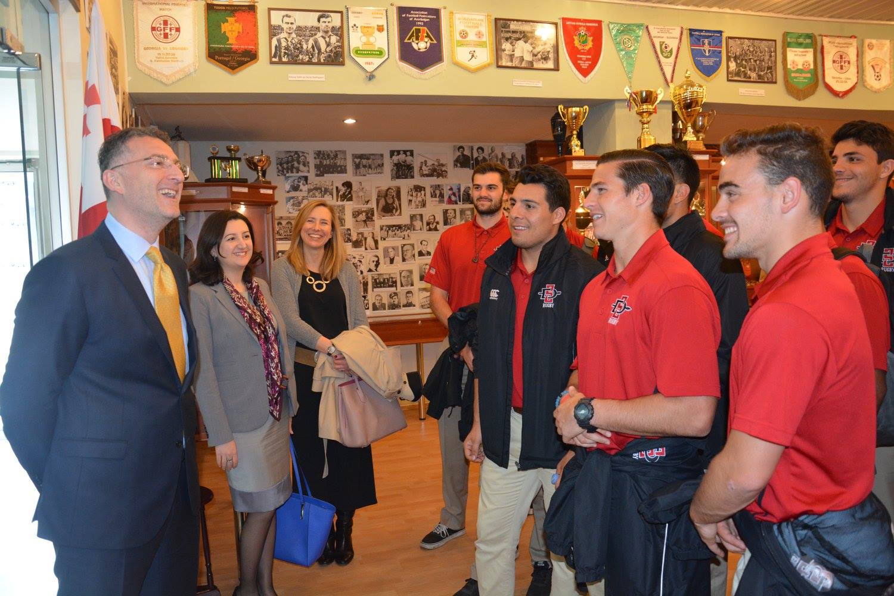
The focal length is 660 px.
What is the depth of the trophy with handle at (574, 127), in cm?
505.9
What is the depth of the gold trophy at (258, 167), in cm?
602.0
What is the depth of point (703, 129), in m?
5.207
